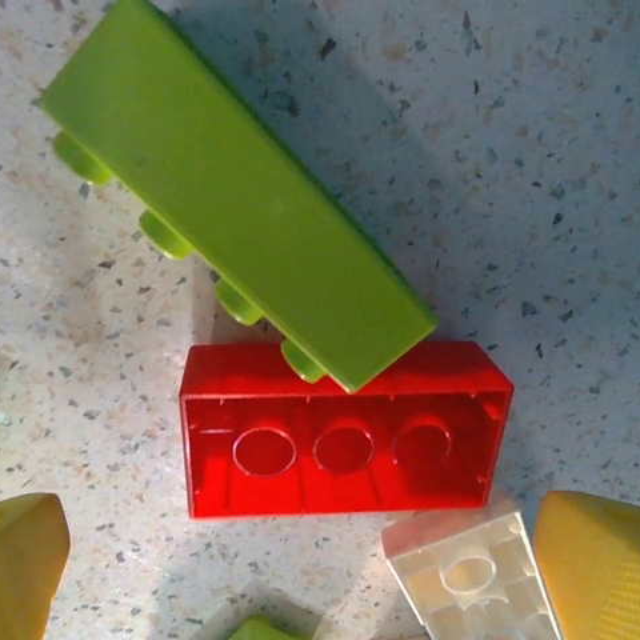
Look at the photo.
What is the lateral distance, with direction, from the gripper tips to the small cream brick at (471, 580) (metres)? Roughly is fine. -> Right: 0.04 metres
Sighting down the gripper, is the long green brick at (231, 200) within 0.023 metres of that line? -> No
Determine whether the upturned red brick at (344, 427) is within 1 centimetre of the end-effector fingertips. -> No
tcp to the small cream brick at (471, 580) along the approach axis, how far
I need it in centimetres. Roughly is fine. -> Approx. 2 centimetres
